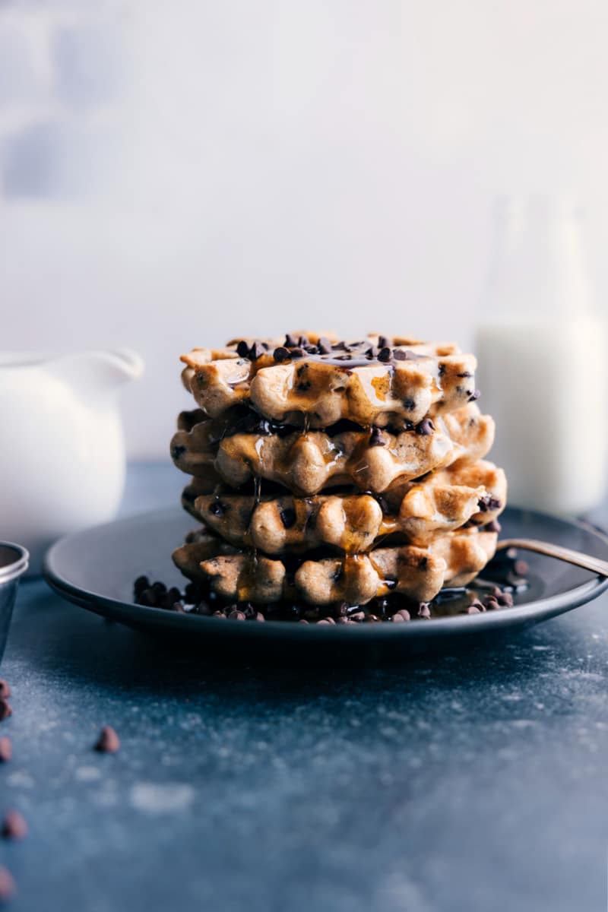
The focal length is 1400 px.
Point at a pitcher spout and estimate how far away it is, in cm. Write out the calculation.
Position in the image: (97, 370)
Opposite edges: (46, 370), (143, 368)
Apparent span = sqrt((143 - 46)^2 + (370 - 368)^2) = 97 px
Actual span: about 3.8 cm
Depth = focal length * actual span / apparent span = 1400 * 3.8 / 97 = 54.8 cm
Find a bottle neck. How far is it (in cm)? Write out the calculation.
Position in the image: (537, 263)
Opposite edges: (533, 197), (540, 318)
Apparent span = sqrt((540 - 533)^2 + (318 - 197)^2) = 121 px
Actual span: about 5.3 cm
Depth = focal length * actual span / apparent span = 1400 * 5.3 / 121 = 61.3 cm
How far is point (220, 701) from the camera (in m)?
0.427
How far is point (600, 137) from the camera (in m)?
0.729
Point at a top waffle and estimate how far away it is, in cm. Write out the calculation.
Position in the image: (332, 380)
Opposite edges: (184, 378), (474, 383)
Apparent span = sqrt((474 - 184)^2 + (383 - 378)^2) = 290 px
Actual span: about 9.5 cm
Depth = focal length * actual span / apparent span = 1400 * 9.5 / 290 = 45.9 cm
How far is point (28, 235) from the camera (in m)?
0.759
